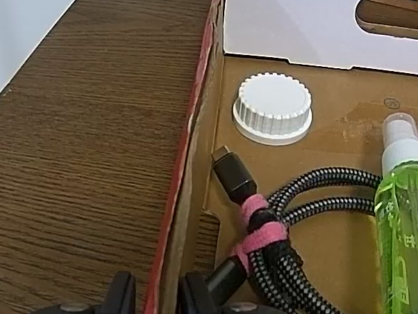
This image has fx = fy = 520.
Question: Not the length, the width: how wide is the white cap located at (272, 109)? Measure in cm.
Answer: 3.9 cm.

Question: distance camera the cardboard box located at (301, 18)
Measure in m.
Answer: 0.280 m.

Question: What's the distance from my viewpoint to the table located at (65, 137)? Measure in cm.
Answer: 26.4 cm.

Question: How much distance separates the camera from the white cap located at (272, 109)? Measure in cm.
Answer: 24.4 cm.

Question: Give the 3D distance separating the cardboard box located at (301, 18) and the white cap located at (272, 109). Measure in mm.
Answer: 71 mm.

